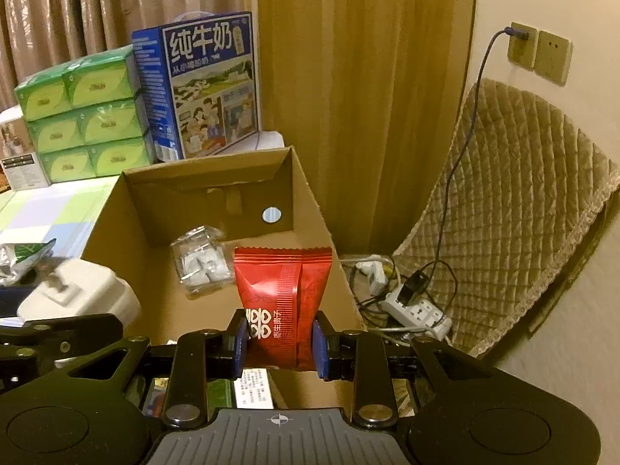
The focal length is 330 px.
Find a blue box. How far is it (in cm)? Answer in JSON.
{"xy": [197, 65], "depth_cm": 51.3}
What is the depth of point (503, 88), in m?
0.49
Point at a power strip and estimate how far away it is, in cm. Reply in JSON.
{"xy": [422, 312], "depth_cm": 64.6}
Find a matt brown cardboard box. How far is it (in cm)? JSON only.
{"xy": [154, 204], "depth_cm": 39.9}
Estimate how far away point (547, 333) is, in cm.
47.2
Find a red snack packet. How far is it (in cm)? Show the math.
Position in the image: (280, 285)
Endpoints: (283, 249), (283, 368)
Size in the image = 368 − 249 = 119 px
Physical size ≈ 5.3 cm
Distance = focal length × physical size / size in the image = 330 × 5.3 / 119 = 14.7 cm
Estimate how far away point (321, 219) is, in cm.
27.9
